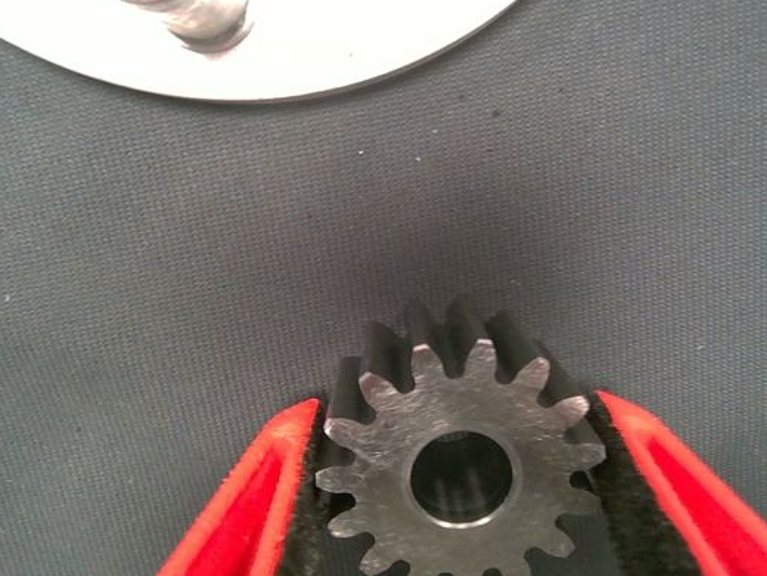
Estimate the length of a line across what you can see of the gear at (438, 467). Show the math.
Actual size ~ 3.6 cm
Opposite edges: (371, 534), (549, 361)
Apparent size = sqrt((549 - 371)**2 + (534 - 361)**2) = 248 px
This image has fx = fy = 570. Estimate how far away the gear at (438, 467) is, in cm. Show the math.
Depth = focal length * actual size / apparent size = 570 * 3.6 / 248 = 8.3 cm
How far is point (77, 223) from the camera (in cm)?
9.5
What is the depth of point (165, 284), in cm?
9.7
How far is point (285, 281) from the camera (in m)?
0.098
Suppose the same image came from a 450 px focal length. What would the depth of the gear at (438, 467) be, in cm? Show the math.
Depth = focal length * actual size / apparent size = 450 * 3.6 / 248 = 6.5 cm
